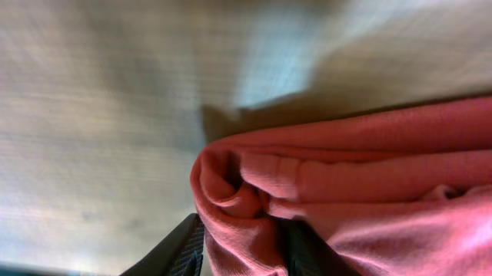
**Question:** Please say distance from gripper finger tip until the red cloth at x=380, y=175.
**Answer:** 0.051 m

